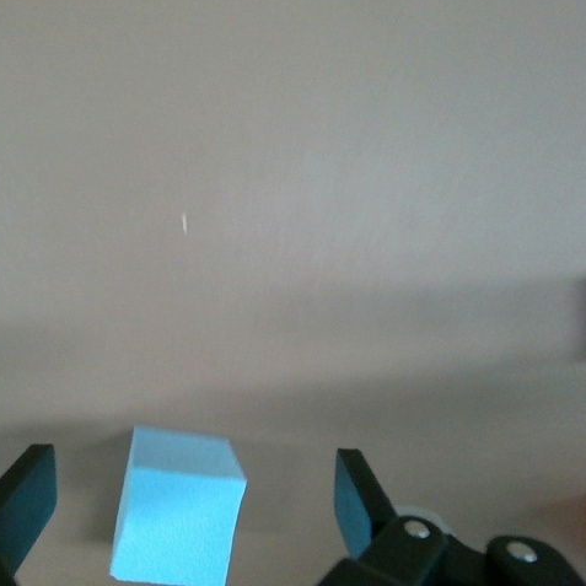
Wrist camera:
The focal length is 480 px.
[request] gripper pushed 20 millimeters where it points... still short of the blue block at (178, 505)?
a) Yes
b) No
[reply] a
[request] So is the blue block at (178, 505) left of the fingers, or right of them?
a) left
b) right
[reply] a
